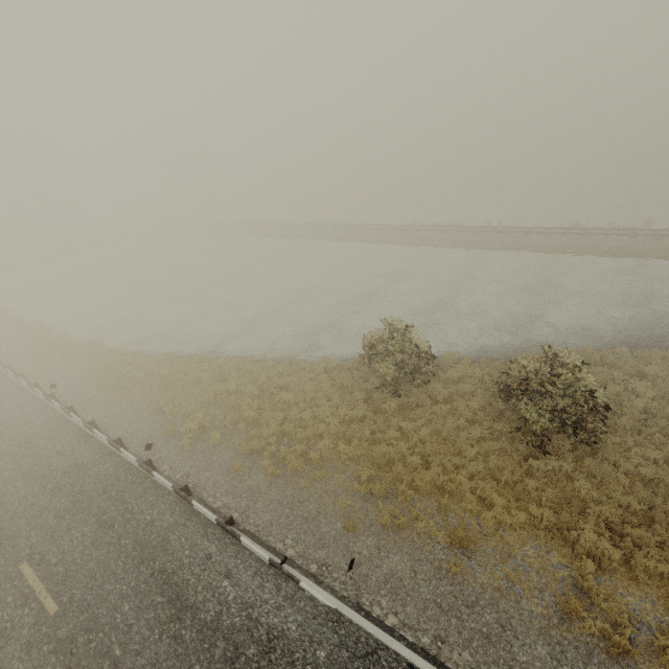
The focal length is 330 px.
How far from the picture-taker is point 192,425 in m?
13.0

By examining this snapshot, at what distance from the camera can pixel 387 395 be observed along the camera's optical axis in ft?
46.1

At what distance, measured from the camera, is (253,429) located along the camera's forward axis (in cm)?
1328

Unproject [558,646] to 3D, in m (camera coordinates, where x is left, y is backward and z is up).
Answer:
(-4.57, -6.82, -6.36)

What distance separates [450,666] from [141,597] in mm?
7280

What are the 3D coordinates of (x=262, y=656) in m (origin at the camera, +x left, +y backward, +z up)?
(1.51, -7.05, -6.80)

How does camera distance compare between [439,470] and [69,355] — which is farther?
[69,355]

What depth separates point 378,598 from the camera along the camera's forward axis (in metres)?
7.90

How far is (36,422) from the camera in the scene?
15008 mm

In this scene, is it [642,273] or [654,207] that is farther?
[654,207]

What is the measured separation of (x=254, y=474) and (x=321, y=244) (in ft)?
103

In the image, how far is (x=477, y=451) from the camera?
1110 cm

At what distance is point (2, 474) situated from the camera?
491 inches

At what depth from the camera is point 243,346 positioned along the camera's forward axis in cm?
1986

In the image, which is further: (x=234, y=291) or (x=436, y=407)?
(x=234, y=291)

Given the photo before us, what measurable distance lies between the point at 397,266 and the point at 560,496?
875 inches

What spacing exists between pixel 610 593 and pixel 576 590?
0.70 meters

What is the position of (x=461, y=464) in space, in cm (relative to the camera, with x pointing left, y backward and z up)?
(-416, -1096, -426)

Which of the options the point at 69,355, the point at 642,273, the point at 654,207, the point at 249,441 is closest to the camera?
the point at 249,441

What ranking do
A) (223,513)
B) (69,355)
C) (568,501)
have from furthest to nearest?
(69,355) → (223,513) → (568,501)
